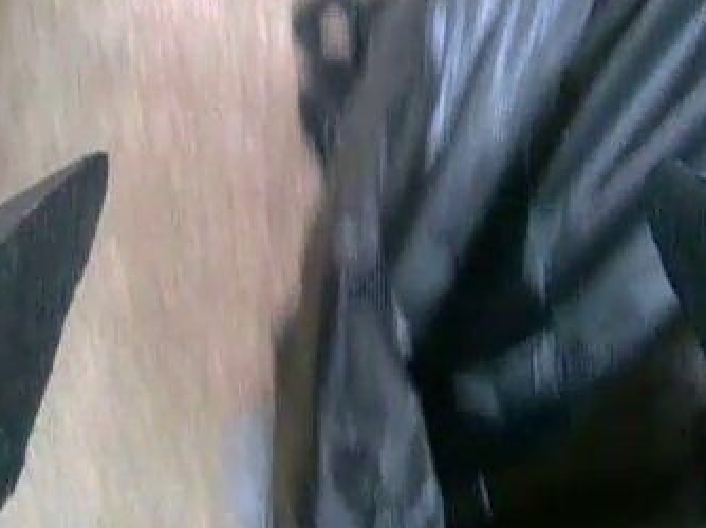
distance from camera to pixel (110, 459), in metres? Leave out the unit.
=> 0.387
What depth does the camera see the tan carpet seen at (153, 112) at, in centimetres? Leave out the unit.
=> 45.3
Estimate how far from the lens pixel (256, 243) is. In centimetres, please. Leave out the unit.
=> 44.8
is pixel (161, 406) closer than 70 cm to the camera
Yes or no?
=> Yes.
